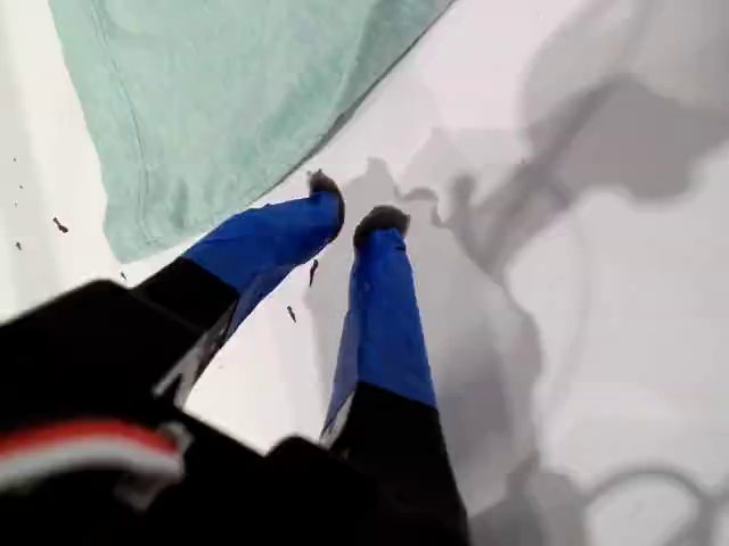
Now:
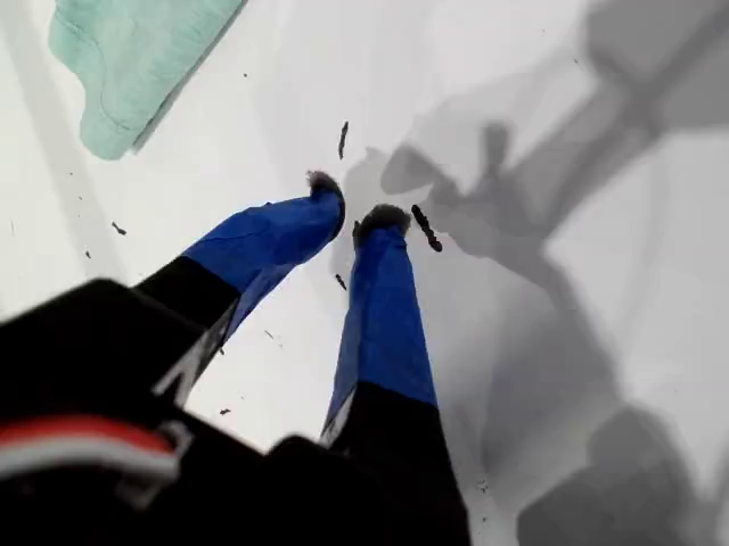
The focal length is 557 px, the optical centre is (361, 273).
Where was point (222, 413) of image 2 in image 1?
hidden
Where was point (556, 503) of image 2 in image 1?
[472, 529]
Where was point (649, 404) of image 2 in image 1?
[561, 454]
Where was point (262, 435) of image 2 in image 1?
hidden
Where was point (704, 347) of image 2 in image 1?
[611, 414]
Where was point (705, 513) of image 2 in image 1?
out of view
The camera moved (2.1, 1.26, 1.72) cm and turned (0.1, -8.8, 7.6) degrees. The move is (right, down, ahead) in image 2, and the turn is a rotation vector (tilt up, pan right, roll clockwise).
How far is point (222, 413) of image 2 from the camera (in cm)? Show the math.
In image 1: hidden, so can't triangulate
Depth ≈ 26.5 cm
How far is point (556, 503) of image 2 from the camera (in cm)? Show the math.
In image 1: (472, 529)
Lens distortion: small
Corrected for the turn = (472, 529) rotated by (-0.1, 8.8, -7.6) degrees = (600, 519)
Shift in x = 600 - 556 = 44 px
Pixels from centre = 600 - 361 = 239 px
Depth = (focal length · move right - pixels from centre · move ahead) / shift = (557 · 2.1 - 239 · 1.72) / 44 = (1169.7 - 411.08) / 44 = 758.62 / 44 = 17.2 cm
